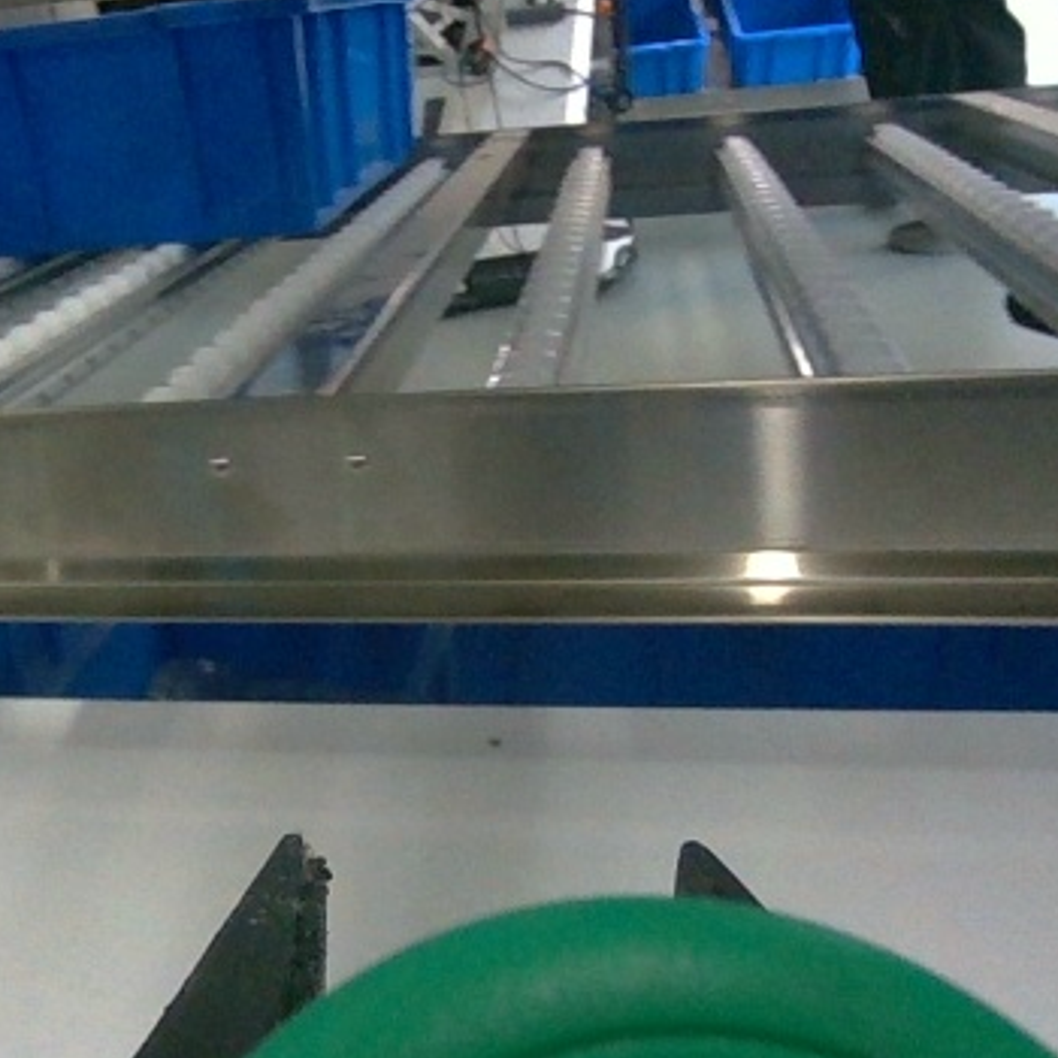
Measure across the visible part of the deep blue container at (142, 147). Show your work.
Real size ≈ 16.6 cm
Opposite edges: (130, 16), (151, 238)
Size in the image = √((151 - 130)² + (238 - 16)²) = 223 px
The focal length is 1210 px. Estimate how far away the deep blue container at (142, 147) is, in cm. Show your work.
Depth = focal length × real size / size in the image = 1210 × 16.6 / 223 = 90.1 cm
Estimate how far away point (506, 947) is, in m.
0.07
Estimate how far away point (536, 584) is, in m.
0.49
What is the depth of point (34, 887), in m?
0.52
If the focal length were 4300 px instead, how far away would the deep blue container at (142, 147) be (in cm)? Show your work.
Depth = focal length × real size / size in the image = 4300 × 16.6 / 223 = 320.1 cm
